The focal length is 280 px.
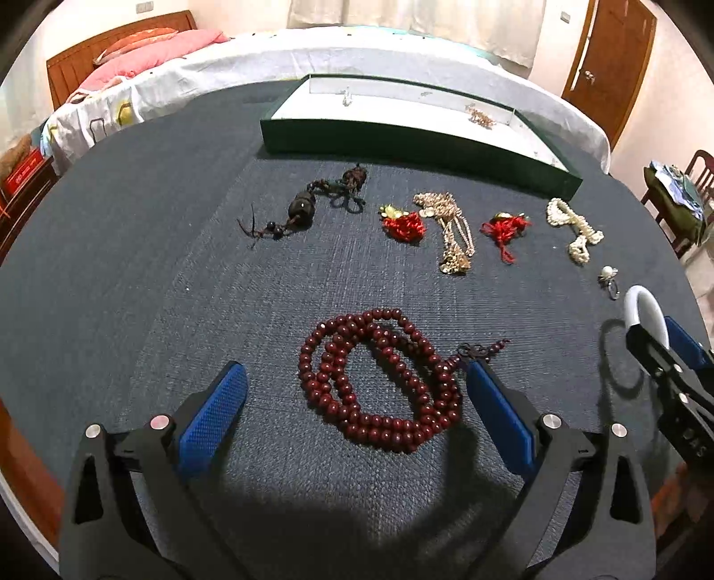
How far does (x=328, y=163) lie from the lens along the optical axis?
213 mm

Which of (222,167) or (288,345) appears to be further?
(222,167)

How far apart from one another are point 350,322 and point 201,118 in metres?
0.371

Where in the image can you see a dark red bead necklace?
(330, 383)

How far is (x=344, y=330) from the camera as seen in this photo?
0.124 metres

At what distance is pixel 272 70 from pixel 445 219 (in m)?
0.564

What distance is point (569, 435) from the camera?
0.054m

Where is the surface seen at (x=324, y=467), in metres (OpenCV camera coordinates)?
(-0.014, 0.074, 0.095)

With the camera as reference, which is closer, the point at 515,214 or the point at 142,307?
the point at 142,307

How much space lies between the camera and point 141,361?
11.0cm

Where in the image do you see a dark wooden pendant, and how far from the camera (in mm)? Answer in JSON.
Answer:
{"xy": [303, 207], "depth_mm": 161}

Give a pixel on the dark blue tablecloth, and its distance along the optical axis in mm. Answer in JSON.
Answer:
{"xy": [134, 268], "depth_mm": 142}

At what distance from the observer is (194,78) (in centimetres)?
43.7

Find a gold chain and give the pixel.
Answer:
(450, 232)

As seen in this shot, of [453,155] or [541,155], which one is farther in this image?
[541,155]

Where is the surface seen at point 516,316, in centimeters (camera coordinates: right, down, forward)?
(9.4, 1.7, 14.3)

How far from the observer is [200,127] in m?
0.266

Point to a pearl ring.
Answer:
[608, 277]

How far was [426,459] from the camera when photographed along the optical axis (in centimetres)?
9.9

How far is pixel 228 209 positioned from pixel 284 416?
145 millimetres

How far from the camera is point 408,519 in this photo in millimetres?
83

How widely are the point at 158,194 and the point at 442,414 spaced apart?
266 mm

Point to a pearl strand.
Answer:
(576, 223)
